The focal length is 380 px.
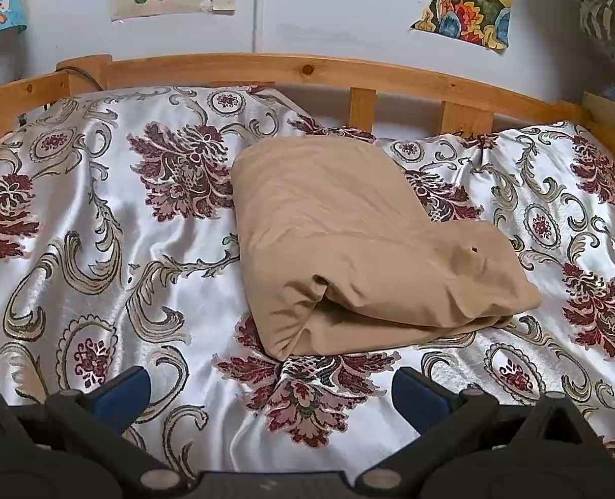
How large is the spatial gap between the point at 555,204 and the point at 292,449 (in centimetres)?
54.5

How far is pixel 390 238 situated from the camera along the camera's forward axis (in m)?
0.320

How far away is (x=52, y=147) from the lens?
1.217 feet

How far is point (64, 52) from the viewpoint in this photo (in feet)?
1.989

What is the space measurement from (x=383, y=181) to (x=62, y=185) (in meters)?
0.353

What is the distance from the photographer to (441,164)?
23.75 inches

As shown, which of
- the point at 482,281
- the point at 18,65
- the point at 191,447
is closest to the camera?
the point at 191,447

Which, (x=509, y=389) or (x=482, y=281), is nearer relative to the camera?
(x=509, y=389)

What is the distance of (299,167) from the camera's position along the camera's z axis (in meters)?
0.381

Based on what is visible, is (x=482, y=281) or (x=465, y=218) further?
(x=465, y=218)

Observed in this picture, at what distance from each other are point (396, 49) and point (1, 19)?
0.763 meters

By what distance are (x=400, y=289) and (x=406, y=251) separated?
40 mm

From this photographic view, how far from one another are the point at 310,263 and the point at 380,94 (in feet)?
1.776

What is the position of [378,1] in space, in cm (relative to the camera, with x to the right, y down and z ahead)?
(15.3, -49.9, 63.1)

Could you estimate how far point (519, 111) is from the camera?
0.678 m

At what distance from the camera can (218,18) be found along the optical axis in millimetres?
628

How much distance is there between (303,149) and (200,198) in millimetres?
139

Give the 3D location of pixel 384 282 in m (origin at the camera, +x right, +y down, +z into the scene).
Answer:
(0.056, 0.023, 0.273)

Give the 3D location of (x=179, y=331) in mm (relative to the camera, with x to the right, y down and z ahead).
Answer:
(-103, 66, 288)

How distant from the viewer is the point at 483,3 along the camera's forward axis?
0.624 metres

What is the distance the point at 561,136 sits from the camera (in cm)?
58.7

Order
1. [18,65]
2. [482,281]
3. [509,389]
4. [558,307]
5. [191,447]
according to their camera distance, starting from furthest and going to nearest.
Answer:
[18,65]
[558,307]
[482,281]
[509,389]
[191,447]
